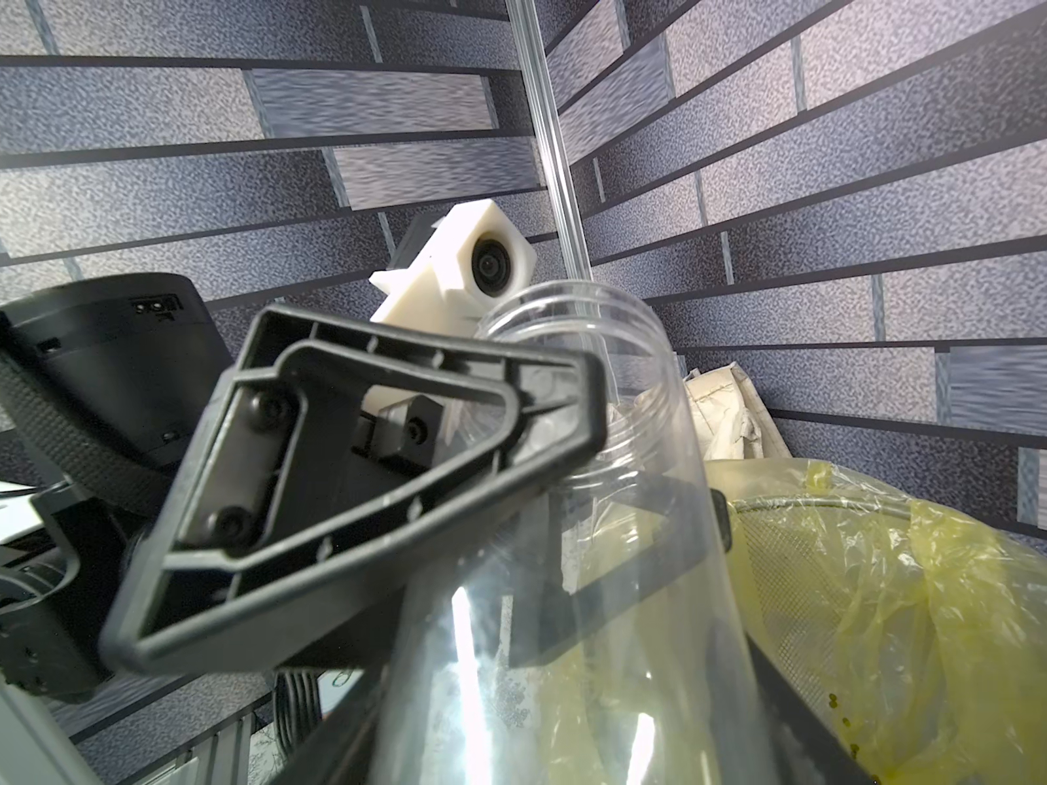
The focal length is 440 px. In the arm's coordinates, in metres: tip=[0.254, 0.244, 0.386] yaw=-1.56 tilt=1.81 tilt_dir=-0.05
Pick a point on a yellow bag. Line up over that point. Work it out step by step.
Yellow bag: at (970, 668)
Going straight down, the gripper lands at: (567, 646)
Offset right in the picture ≈ 0.186 m
Offset up in the picture ≈ 0.120 m (as if seen from straight overhead; perspective puts the point's pixel below the landing spot)
Picture right, in the arm's axes = (cos(yaw), sin(yaw)) = (cos(-1.56), sin(-1.56)) = (0.011, -1.000)
Picture up, in the arm's axes = (-sin(yaw), cos(yaw)) = (1.000, 0.011)
Move = offset right × picture right + offset up × picture up = 0.186 × (0.011, -1.000) + 0.120 × (1.000, 0.011) = (0.122, -0.185) m
New position = tip + move = (0.254, 0.244) + (0.122, -0.185) = (0.376, 0.059) m
Distance to move = √(0.122² + (-0.185)²) = 0.222 m
Lined up before moving (within 0.02 m)? 0.222 ≥ 0.02, so no
